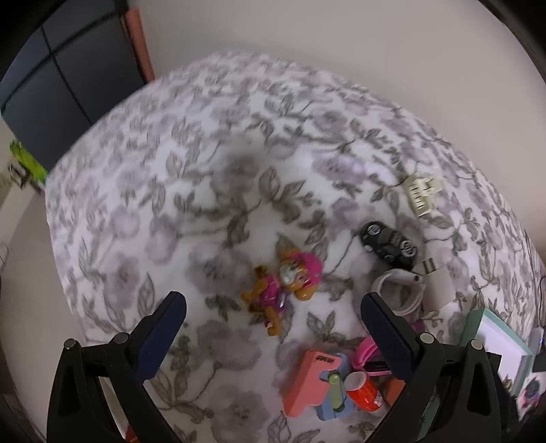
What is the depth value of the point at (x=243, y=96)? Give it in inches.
~13.3 inches.
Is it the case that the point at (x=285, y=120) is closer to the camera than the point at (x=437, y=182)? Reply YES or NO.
NO.
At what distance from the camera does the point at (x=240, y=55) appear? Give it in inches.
~17.8 inches.
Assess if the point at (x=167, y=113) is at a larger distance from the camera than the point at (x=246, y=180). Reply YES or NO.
YES.
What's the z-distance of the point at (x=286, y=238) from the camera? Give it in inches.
~8.7 inches.
